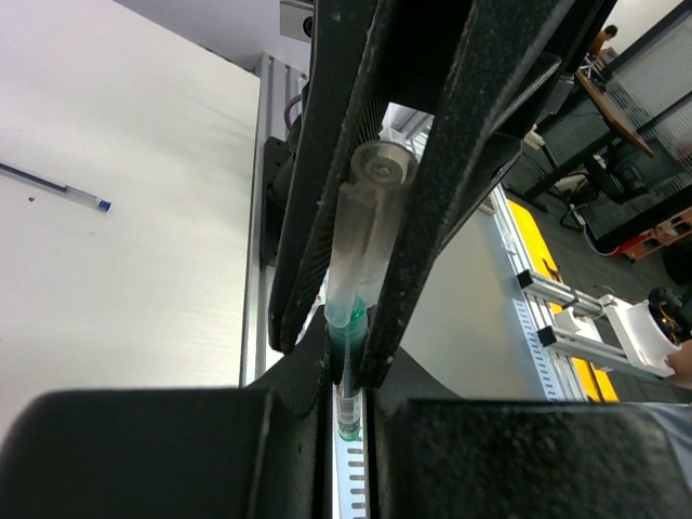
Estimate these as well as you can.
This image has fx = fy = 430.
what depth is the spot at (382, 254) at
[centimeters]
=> That's 7.7 centimeters.
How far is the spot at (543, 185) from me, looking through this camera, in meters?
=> Roughly 3.618 meters.
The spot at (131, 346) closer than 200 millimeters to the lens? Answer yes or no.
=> No
